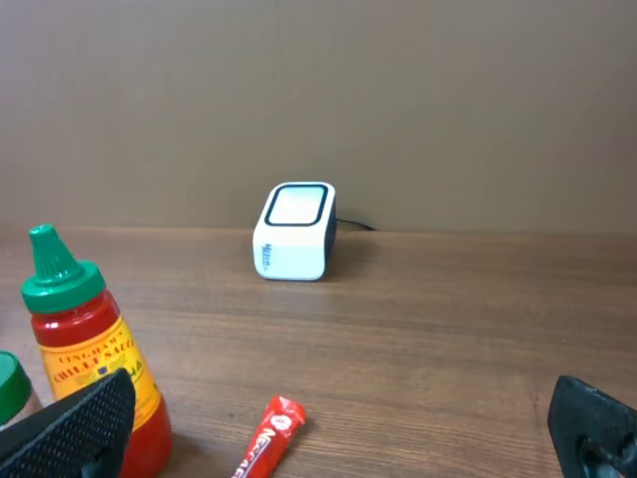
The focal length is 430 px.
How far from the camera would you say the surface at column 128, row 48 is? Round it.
63 centimeters.
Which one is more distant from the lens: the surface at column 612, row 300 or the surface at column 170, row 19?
The surface at column 170, row 19.
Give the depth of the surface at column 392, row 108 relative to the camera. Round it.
57 centimeters.
